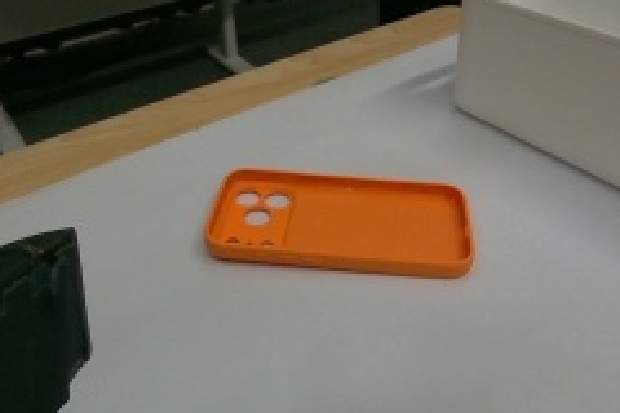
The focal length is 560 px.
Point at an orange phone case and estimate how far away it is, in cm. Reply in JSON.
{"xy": [293, 218], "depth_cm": 34.3}
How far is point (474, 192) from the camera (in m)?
0.363
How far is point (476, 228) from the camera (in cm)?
33.5
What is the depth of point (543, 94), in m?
0.368
